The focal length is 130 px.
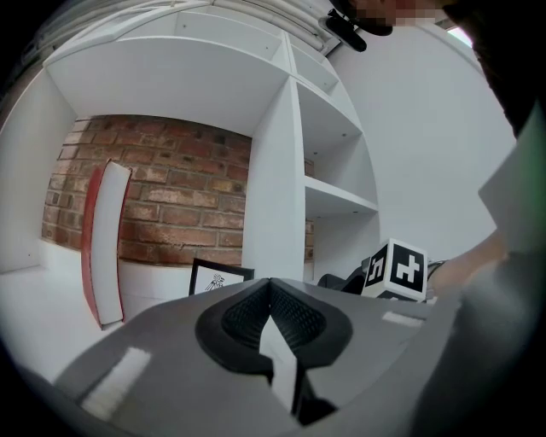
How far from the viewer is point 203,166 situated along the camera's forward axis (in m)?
0.38

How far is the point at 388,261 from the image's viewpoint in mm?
116

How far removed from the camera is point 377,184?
28.2cm

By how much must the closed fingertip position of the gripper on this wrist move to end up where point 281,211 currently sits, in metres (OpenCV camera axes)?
(0.005, -0.061, 0.064)

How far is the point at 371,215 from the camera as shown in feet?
0.94

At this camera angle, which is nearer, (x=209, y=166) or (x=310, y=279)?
(x=209, y=166)

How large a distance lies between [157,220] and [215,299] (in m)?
0.38

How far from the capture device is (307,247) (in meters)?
0.56

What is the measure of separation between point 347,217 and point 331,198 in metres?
0.19

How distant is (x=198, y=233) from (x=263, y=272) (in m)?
0.26

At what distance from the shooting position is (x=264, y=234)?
8.62 inches

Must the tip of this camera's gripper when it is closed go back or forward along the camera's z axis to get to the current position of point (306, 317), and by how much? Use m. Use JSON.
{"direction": "back", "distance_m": 0.046}

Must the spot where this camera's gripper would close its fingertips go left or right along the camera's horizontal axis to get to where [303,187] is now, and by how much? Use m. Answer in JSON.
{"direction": "right", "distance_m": 0.030}

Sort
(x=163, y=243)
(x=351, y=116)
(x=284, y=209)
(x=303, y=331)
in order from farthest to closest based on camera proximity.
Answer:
(x=351, y=116) → (x=163, y=243) → (x=284, y=209) → (x=303, y=331)

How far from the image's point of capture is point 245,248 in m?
0.31

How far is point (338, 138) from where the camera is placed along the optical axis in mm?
356

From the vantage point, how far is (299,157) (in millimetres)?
160

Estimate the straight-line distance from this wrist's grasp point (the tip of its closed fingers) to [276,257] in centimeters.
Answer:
6.3

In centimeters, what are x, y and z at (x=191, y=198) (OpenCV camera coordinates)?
(-24.8, -5.7, 35.6)

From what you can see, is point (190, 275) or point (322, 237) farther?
point (322, 237)

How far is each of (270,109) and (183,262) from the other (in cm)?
47.9

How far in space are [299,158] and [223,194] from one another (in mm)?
316

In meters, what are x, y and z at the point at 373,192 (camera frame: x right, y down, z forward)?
(0.267, -0.065, 0.288)

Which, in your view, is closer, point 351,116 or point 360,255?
point 360,255

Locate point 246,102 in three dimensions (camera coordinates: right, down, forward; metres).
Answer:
(-0.068, -0.296, 0.266)

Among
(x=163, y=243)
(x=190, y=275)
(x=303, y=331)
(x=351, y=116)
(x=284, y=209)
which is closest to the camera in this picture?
(x=303, y=331)

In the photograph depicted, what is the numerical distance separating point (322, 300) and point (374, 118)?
0.52m
